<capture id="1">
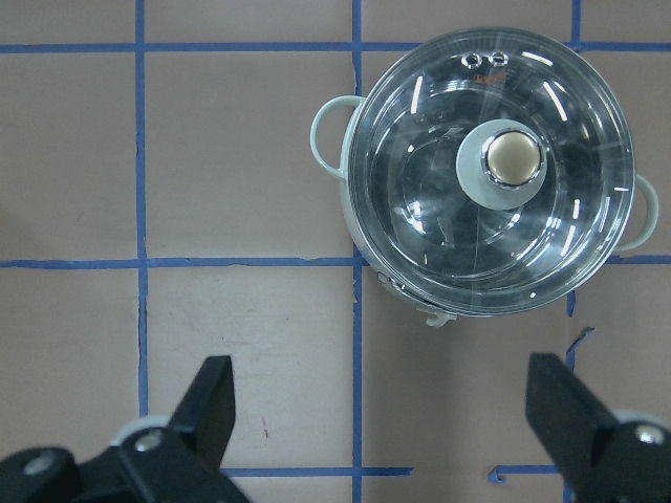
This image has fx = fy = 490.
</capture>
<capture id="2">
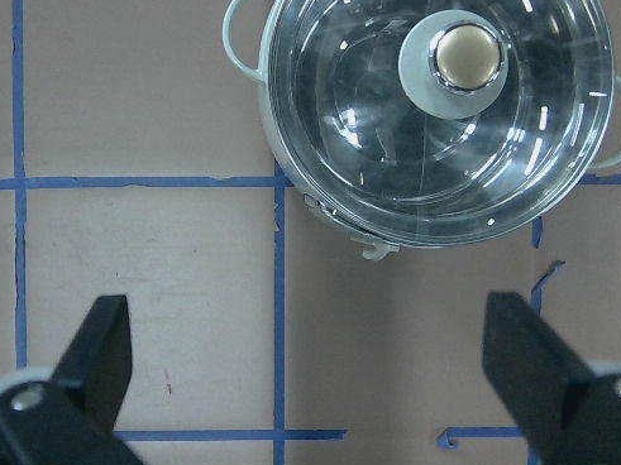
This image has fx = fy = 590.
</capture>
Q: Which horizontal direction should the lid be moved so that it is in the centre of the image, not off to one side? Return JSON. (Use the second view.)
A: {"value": "left"}
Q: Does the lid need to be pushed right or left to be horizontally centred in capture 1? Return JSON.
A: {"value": "left"}
